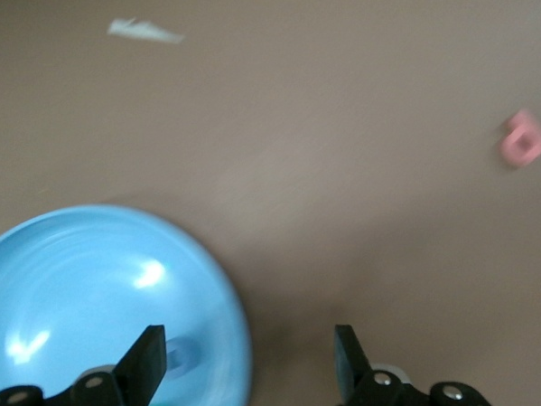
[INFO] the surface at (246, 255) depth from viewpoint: 24.4 centimetres
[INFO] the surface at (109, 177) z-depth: 24.9 centimetres
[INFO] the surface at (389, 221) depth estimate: 24.5 centimetres
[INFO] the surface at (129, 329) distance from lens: 23.6 centimetres
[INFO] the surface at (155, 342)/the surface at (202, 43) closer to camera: the surface at (155, 342)
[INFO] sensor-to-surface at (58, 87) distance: 25.5 centimetres
